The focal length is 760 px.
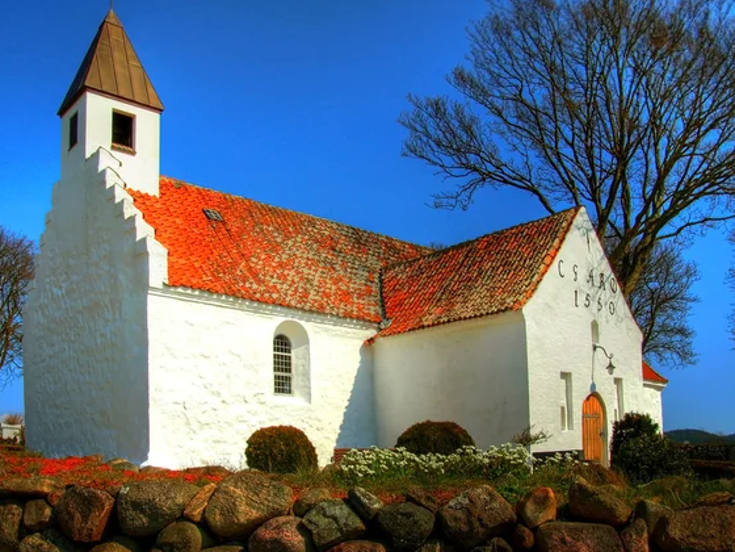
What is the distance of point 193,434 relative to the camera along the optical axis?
50.9ft

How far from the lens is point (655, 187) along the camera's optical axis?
22.0 meters

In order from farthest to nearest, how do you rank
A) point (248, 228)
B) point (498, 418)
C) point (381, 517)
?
point (248, 228) > point (498, 418) > point (381, 517)

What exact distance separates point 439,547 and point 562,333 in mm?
10341

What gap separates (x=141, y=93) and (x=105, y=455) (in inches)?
340

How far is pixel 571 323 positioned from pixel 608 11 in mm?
8818

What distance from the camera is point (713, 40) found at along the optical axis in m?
20.0

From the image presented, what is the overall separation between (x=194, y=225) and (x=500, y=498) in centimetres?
1215

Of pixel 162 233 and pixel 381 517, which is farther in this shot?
pixel 162 233

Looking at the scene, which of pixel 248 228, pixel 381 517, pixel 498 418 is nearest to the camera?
pixel 381 517

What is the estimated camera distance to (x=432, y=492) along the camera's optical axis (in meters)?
8.62

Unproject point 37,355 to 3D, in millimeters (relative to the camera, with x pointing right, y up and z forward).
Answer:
(-8230, -1981, 19031)

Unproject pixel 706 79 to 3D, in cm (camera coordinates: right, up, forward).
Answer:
(901, 521, 2035)

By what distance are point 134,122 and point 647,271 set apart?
2344 centimetres

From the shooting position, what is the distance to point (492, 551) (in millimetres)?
7843

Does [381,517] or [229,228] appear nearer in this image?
[381,517]

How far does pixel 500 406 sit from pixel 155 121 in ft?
35.1

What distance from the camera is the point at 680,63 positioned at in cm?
2051

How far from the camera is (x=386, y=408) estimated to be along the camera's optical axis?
1925 centimetres

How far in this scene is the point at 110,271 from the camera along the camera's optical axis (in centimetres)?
1659

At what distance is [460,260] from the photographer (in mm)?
20025

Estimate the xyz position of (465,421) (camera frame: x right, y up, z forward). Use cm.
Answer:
(222, -329, 1736)

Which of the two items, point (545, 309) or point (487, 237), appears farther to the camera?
point (487, 237)
